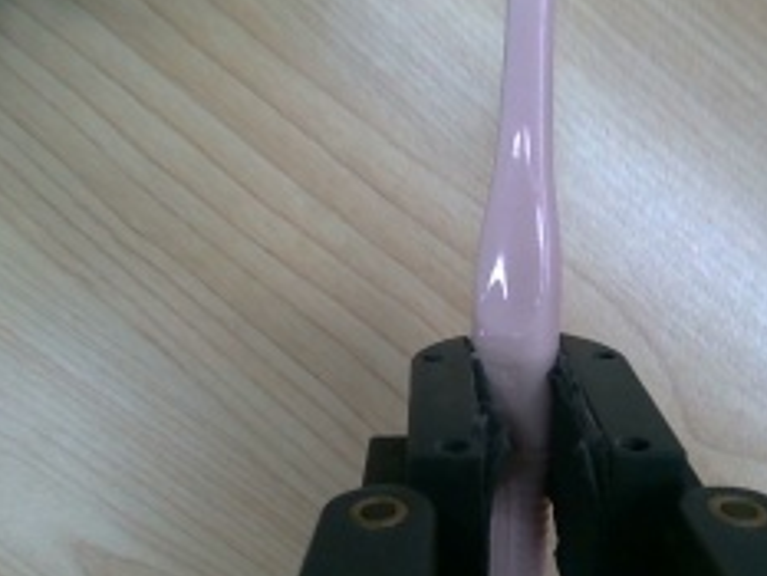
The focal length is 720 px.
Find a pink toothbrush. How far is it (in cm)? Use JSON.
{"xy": [518, 271], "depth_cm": 9.0}
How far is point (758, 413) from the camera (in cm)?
17.0
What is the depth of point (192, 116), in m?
0.178
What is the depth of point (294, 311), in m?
0.179
